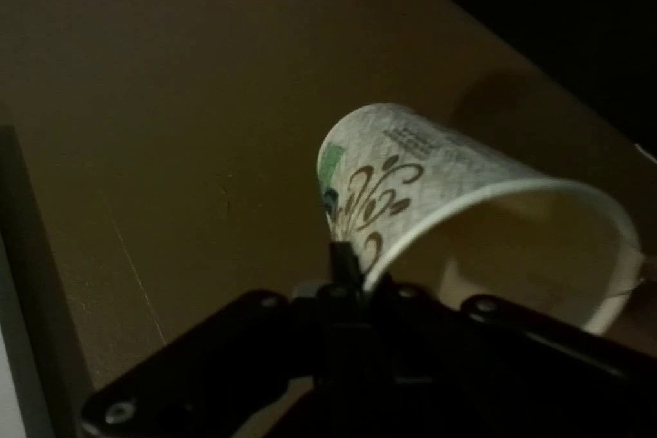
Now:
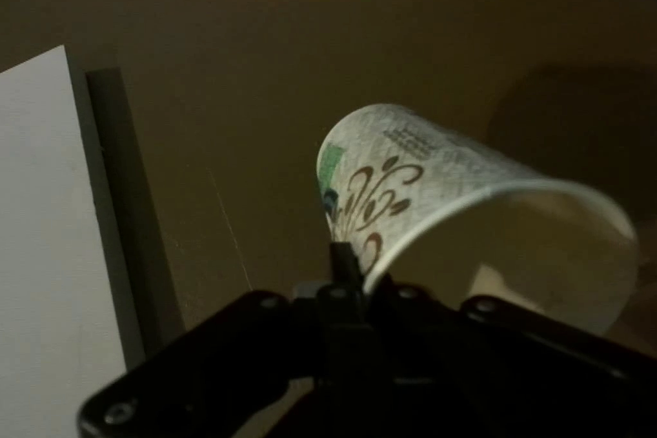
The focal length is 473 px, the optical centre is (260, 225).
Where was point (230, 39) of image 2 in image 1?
[128, 92]
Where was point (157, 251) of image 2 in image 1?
[63, 317]
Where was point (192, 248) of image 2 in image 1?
[100, 309]
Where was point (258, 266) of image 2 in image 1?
[171, 321]
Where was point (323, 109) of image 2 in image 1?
[226, 157]
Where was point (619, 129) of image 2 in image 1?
hidden
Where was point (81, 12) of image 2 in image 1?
out of view
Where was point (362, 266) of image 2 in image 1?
on the gripper
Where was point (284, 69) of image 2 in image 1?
[185, 119]
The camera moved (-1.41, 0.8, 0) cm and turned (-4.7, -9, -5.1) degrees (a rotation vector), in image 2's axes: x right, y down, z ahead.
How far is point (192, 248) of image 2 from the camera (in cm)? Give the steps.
In image 1: (100, 309)
Lens distortion: small
Without the rotation = (100, 309) rotated by (4.7, 9, 5.1) degrees = (176, 256)
Disparity in x = 176 − 192 = -16 px
Pixels from centre = 176 − 260 = -84 px
Depth = (focal length × move right − pixels from centre × move ahead) ÷ disparity = (473 × (-1.41) − (-84) × 0) ÷ (-16) = (-666.93 − 0) ÷ (-16) = -666.93 ÷ (-16) = 41.7 cm
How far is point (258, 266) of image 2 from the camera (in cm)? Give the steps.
In image 1: (171, 321)
Lens distortion: small
Without the rotation = (171, 321) rotated by (4.7, 9, 5.1) degrees = (241, 275)
Disparity in x = 241 − 258 = -17 px
Pixels from centre = 241 − 260 = -19 px
Depth = (focal length × move right − pixels from centre × move ahead) ÷ disparity = (473 × (-1.41) − (-19) × 0) ÷ (-17) = (-666.93 − 0) ÷ (-17) = -666.93 ÷ (-17) = 39.2 cm
